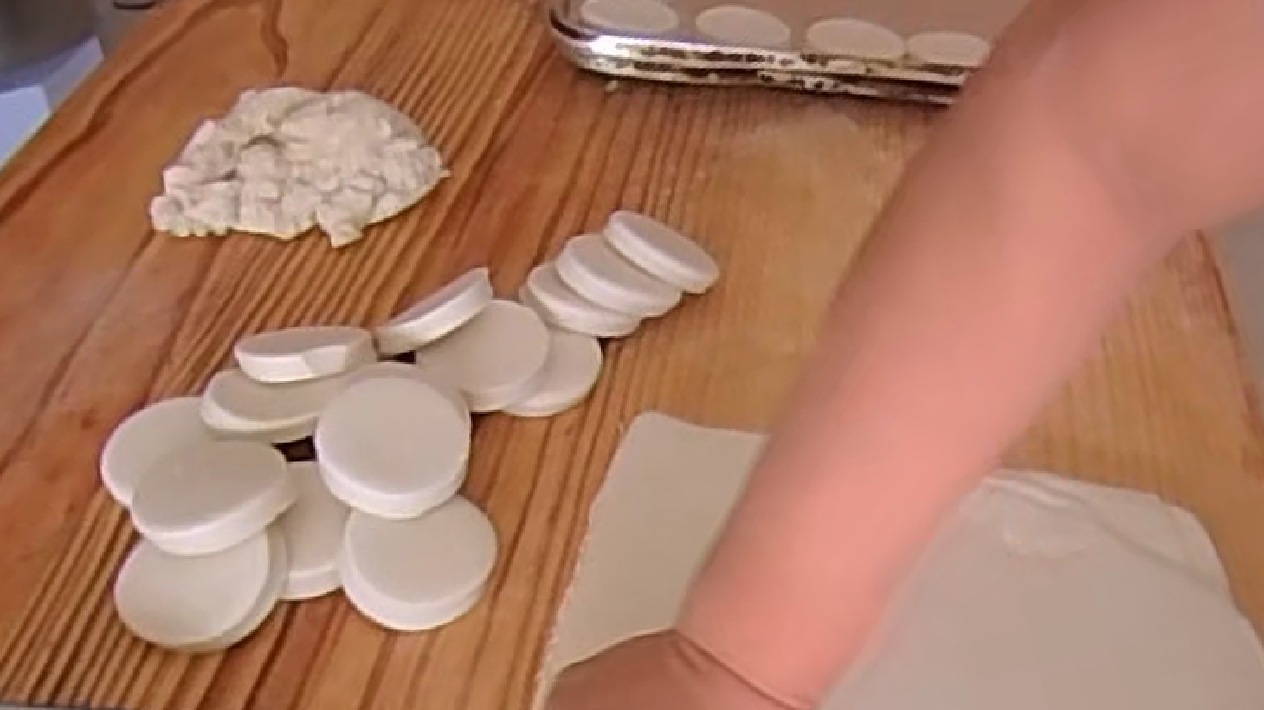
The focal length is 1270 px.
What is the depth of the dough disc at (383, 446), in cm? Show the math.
Endpoints: (314, 446), (471, 446)
Physical span ≈ 8.1 cm
Apparent span = 471 - 314 = 157 px
Distance = focal length * physical span / apparent span = 1270 * 8.1 / 157 = 65.5 cm
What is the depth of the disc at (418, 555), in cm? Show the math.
Endpoints: (339, 563), (496, 563)
Physical span ≈ 7.8 cm
Apparent span = 496 - 339 = 157 px
Distance = focal length * physical span / apparent span = 1270 * 7.8 / 157 = 63.1 cm
